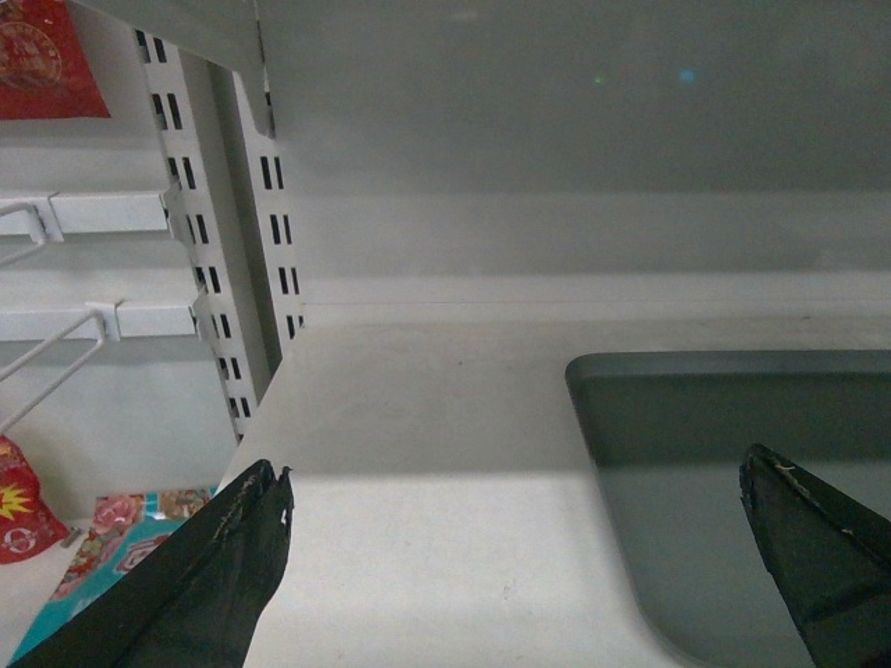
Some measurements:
[request] can u tell if the red packet at pixel (48, 82) is left or right of gripper
[reply] The red packet at pixel (48, 82)? left.
[request] From the wrist camera's point of view, how high or low is the red packet at pixel (48, 82) relative to the gripper's aim?
[reply] Estimate: 3 cm up.
[request] If the gripper moves 60 cm in the direction it points, is it still short of the red packet at pixel (48, 82), or not? Write 1 for yes and 0 for no.
[reply] 0
